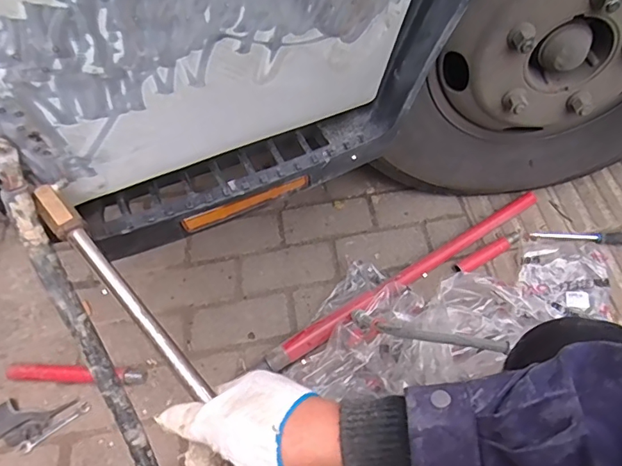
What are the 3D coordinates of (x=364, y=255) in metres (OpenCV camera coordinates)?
(0.111, 0.046, 0.996)

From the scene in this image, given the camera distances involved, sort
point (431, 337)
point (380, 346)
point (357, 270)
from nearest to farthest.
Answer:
point (431, 337), point (380, 346), point (357, 270)

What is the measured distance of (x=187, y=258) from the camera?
106.1cm

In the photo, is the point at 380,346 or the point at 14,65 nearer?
the point at 14,65

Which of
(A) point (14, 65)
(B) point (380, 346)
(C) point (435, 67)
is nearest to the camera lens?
(A) point (14, 65)

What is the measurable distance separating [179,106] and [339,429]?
0.314 m

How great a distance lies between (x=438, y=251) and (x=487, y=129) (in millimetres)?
250

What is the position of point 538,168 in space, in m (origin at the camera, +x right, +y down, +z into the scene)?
(0.452, -0.128, 0.935)

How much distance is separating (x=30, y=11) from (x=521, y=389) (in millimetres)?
423

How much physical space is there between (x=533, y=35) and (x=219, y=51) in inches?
18.88

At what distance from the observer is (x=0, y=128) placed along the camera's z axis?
0.417 m

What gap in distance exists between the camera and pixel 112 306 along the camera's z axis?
3.335 feet

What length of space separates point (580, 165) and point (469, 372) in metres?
0.529

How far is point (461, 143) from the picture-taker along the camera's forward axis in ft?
2.859

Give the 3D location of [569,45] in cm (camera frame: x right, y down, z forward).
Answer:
(39.4, -28.6, 71.0)

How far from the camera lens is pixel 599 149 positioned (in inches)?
36.24

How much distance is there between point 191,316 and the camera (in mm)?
980

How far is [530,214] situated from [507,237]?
0.087 meters

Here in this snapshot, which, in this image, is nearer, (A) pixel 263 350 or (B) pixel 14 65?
(B) pixel 14 65

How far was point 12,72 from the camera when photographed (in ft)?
1.259

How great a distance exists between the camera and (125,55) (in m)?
0.402

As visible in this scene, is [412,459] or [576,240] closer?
[412,459]

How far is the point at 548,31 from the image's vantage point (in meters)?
0.681
